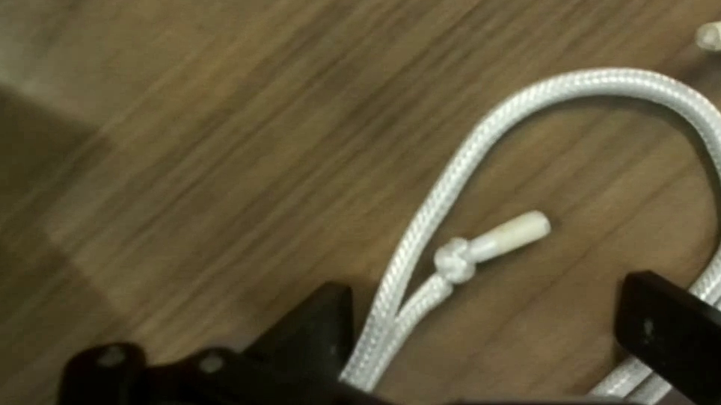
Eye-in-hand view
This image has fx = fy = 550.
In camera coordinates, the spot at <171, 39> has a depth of 13 centimeters.
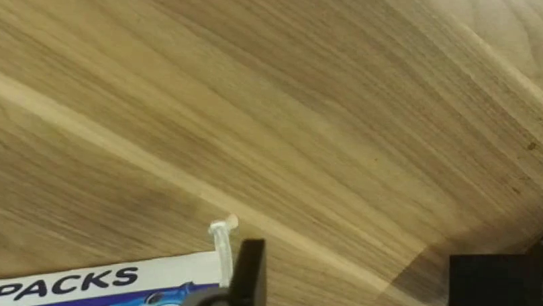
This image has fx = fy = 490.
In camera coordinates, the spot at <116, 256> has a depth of 33 centimeters.
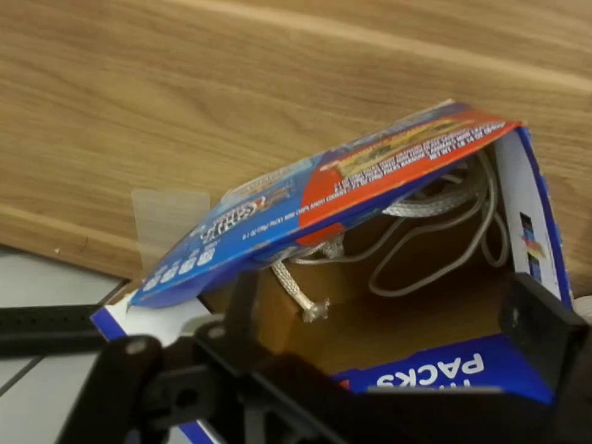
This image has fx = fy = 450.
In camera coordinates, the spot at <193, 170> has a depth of 49 centimeters.
